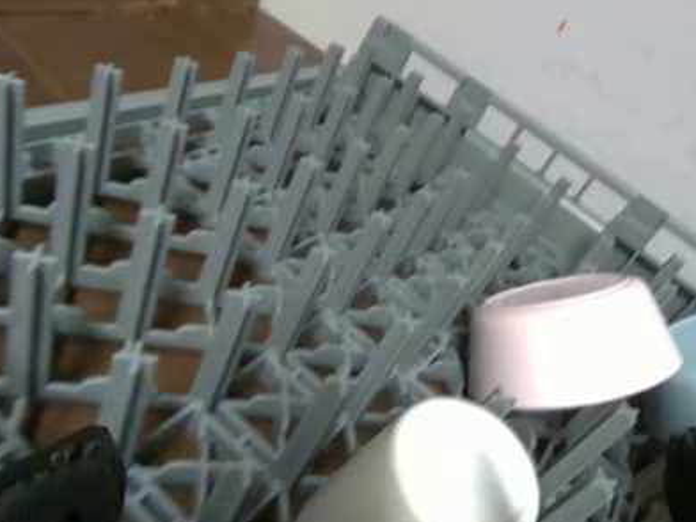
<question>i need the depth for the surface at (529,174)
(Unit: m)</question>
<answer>About 0.521 m.</answer>
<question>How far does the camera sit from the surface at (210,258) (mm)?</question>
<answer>I'd say 319 mm.</answer>
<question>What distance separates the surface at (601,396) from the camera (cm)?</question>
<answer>26.3 cm from the camera.</answer>
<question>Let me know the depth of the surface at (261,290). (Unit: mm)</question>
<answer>About 339 mm from the camera.</answer>
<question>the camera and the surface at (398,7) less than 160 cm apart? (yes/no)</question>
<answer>Yes.</answer>
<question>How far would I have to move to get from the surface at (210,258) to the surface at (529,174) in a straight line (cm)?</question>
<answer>That's roughly 32.5 cm.</answer>
